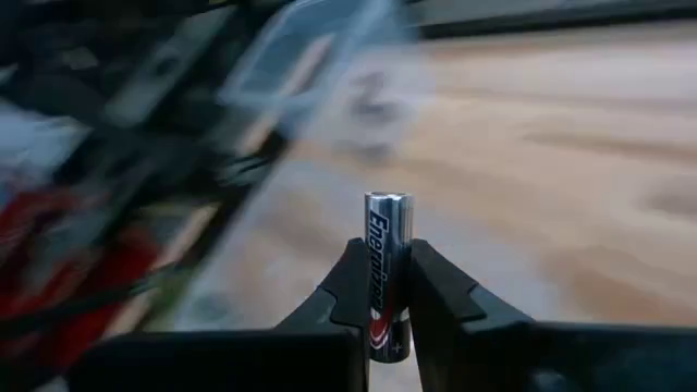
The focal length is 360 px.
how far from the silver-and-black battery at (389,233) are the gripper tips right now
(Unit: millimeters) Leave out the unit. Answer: 15
